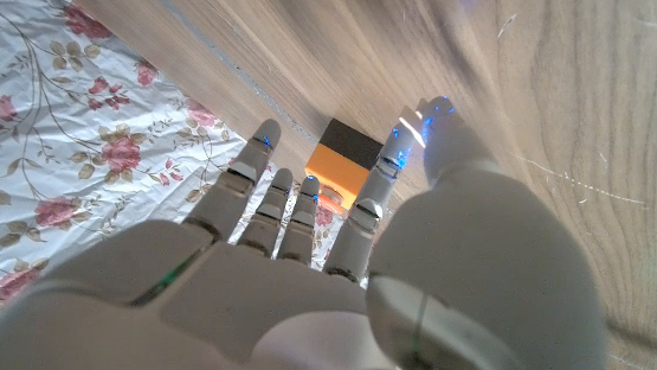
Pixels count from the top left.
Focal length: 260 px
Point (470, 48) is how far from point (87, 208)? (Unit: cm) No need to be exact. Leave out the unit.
60

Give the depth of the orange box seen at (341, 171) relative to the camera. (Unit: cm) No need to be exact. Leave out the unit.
28

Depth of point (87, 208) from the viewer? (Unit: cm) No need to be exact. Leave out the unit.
46

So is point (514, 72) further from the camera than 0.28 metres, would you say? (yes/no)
No.

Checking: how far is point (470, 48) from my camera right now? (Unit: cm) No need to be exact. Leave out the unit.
15

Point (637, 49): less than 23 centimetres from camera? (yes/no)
Yes.

